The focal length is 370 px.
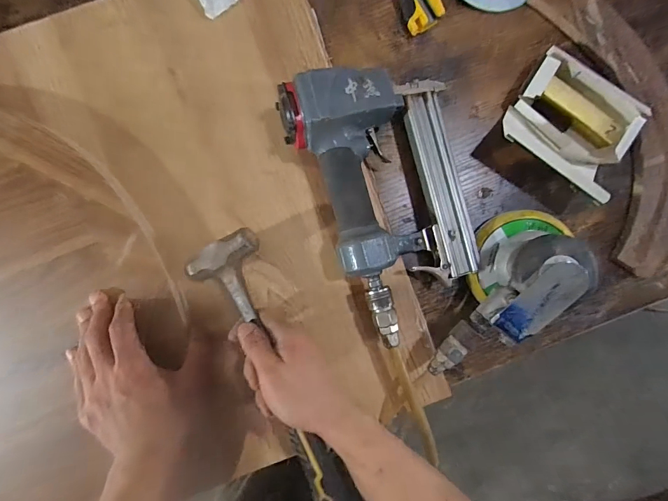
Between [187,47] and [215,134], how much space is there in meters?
0.098

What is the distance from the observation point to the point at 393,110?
0.357m

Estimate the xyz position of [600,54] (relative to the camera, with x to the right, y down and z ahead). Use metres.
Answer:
(0.289, -0.212, 0.396)

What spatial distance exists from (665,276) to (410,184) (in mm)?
304

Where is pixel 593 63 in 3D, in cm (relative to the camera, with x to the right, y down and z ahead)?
(28.7, -20.7, 40.3)

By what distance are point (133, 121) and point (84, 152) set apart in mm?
58

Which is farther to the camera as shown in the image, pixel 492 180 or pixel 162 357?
pixel 492 180

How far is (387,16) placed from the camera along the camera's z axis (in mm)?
394

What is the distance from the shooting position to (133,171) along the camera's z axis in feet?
1.274

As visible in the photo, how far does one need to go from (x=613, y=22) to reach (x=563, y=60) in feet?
0.302

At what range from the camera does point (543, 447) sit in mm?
1521

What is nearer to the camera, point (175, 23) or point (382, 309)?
point (382, 309)

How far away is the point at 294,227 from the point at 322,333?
11.9cm

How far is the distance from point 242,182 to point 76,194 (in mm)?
160

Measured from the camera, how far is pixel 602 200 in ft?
1.156

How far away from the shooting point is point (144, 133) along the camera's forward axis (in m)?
0.388

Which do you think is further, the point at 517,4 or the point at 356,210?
the point at 517,4

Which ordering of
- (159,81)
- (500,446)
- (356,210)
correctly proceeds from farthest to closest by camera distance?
(500,446), (159,81), (356,210)

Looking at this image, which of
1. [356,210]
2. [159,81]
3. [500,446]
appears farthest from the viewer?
[500,446]

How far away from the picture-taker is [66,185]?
360mm

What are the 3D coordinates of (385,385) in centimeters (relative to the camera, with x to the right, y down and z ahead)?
(5.6, 14.7, 39.8)

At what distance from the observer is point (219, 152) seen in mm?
391

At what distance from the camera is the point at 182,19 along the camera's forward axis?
38.8 cm
